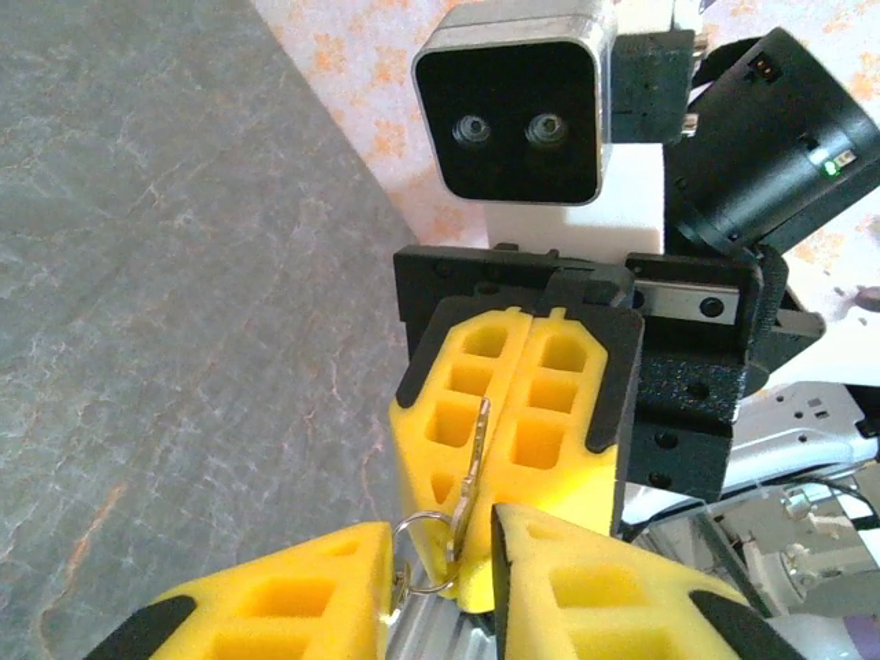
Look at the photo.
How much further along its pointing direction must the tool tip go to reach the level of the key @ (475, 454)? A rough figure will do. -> 2 centimeters
